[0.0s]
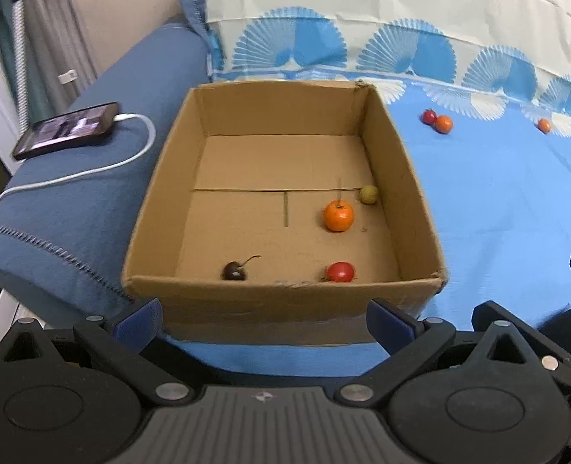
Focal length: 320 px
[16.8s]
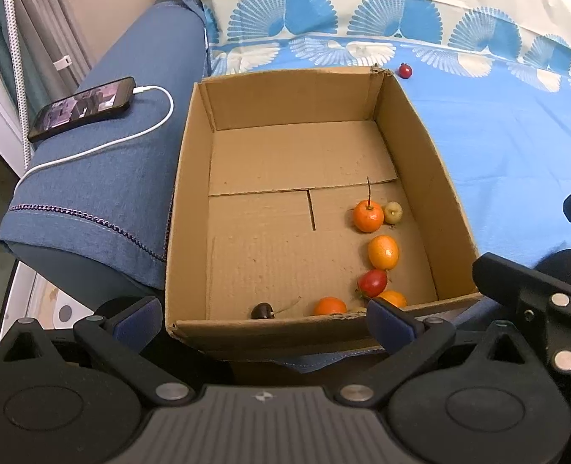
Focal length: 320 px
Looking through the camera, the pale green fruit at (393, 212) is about 37.6 centimetres away.
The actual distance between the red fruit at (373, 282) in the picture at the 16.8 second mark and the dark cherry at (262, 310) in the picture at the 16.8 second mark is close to 12.1 centimetres.
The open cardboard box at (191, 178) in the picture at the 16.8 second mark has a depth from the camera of 35.0 centimetres.
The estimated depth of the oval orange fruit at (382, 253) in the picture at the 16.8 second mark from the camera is 33.7 centimetres.
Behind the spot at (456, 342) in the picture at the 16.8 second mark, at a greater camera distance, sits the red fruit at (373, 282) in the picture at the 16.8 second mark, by 23.9 centimetres.
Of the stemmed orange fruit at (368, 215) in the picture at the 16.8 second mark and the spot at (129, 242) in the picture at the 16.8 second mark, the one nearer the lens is the spot at (129, 242) in the picture at the 16.8 second mark.
